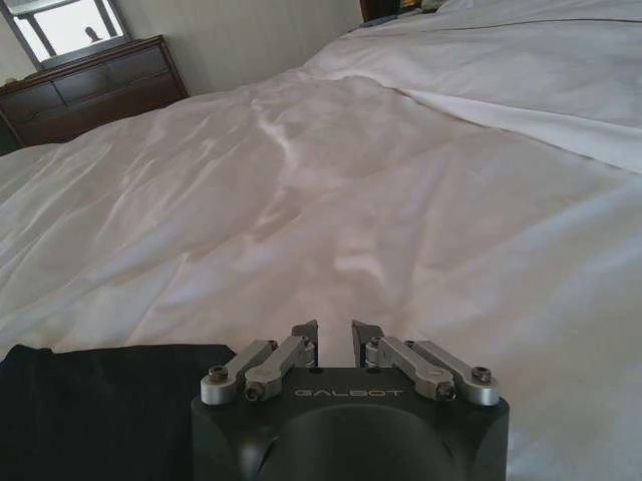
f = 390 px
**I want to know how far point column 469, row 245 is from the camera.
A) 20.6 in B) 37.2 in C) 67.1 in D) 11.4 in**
D

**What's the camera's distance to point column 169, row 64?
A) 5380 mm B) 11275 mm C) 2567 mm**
C

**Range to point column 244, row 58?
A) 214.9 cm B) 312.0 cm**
B

